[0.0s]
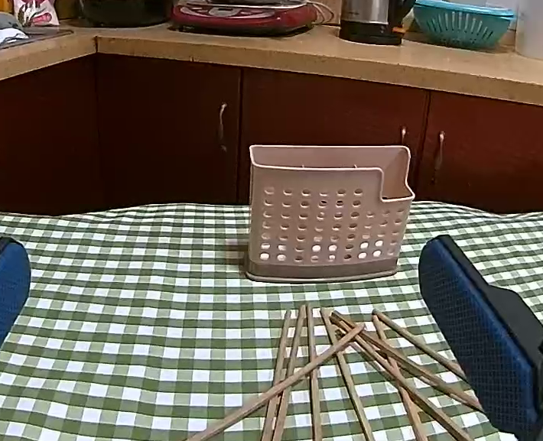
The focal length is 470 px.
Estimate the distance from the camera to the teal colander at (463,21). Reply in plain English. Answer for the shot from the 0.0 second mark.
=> It's about 96.9 centimeters away.
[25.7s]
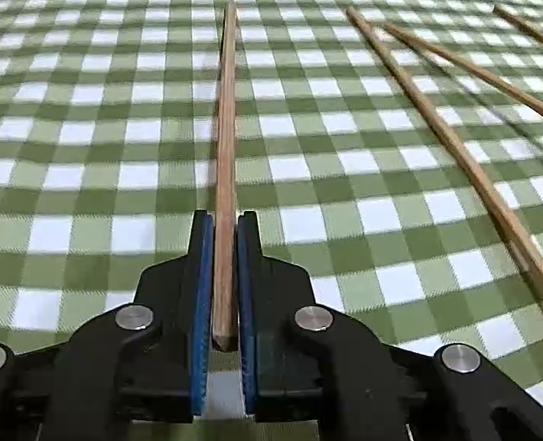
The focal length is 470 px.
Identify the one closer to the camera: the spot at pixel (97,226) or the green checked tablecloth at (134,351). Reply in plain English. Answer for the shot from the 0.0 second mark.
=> The nearer one is the green checked tablecloth at (134,351).
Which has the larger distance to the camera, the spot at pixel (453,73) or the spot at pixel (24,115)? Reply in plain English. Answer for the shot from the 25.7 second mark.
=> The spot at pixel (453,73) is the more distant one.
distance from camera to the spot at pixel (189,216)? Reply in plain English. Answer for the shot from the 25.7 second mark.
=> Estimated at 16.3 centimeters.
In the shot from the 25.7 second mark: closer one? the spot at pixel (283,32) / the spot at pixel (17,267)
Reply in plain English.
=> The spot at pixel (17,267).
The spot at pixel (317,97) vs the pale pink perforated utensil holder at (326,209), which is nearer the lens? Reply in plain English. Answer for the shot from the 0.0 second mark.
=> That's the pale pink perforated utensil holder at (326,209).
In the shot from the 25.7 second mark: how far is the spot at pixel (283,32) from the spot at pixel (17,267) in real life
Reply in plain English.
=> Close to 20.1 centimeters.
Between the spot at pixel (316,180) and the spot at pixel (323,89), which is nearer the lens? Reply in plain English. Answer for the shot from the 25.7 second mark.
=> The spot at pixel (316,180), I think.
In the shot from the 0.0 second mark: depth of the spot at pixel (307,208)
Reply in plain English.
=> Its depth is about 50.2 centimeters.
